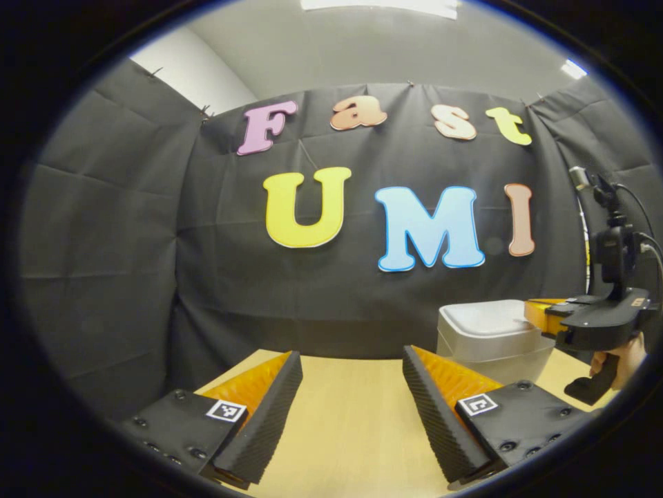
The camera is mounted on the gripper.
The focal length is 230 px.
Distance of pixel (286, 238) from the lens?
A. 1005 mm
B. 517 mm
B
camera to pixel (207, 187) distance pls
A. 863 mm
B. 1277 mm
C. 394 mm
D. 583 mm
D
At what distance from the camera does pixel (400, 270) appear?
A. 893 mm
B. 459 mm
B
